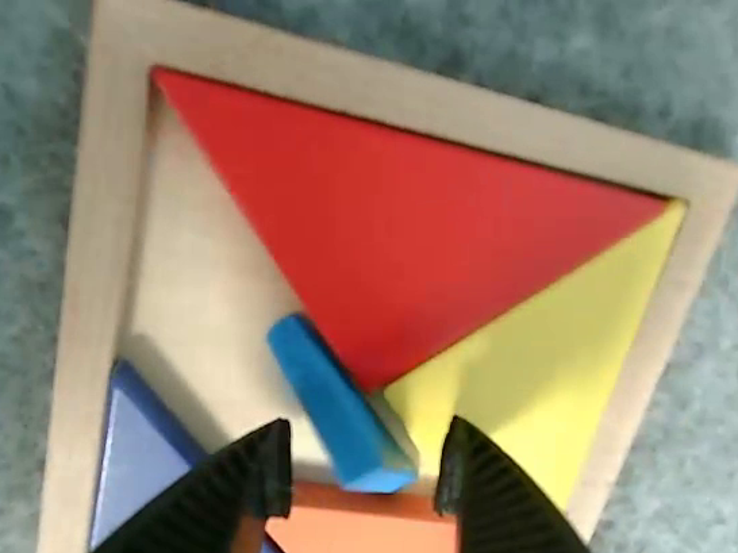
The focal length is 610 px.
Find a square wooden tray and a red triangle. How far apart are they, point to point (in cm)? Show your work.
Square wooden tray: pixel (130, 262), depth ~ 11.0 cm
Red triangle: pixel (406, 237), depth ~ 11.2 cm
Offset across the image ~ 5.0 cm
Depth offset = 11.2 - 11.0 = 0.2 cm
Straight-line distance = sqrt(offset across the image**2 + depth offset**2) = sqrt(5.0**2 + 0.2**2) = 5.0 cm
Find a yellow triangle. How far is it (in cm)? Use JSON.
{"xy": [531, 377], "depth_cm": 12.5}
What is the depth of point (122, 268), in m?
0.108
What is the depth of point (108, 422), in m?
0.117
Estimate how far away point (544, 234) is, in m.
0.115
